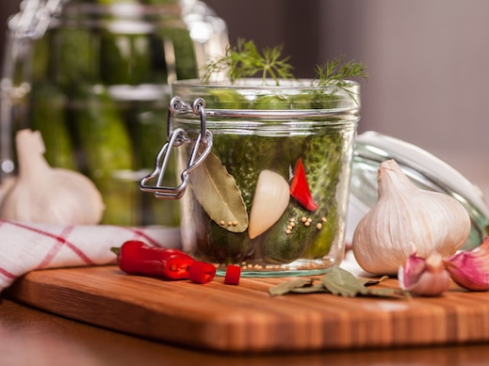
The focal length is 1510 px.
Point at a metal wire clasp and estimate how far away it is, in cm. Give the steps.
Location: (178, 141)
Endpoints: (160, 197), (201, 98)
Span in pixels = √((201 - 160)² + (197 - 98)²) = 107 px
Real span ≈ 5.1 cm
Depth = focal length · real span / span in pixels = 1510 · 5.1 / 107 = 72.0 cm
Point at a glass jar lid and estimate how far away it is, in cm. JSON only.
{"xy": [418, 174], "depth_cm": 78.8}
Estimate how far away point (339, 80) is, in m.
0.730
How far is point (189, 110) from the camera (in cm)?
72.3
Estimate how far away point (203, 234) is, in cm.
72.8
